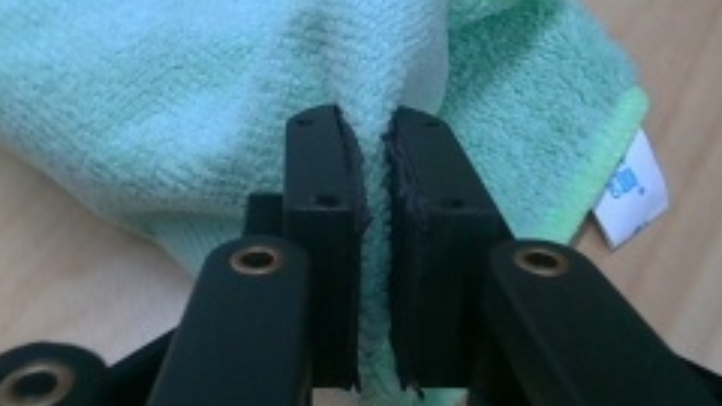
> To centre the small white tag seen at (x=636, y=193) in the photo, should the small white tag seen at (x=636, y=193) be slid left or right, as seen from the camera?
Left.
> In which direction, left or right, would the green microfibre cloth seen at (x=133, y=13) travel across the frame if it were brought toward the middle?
Right.
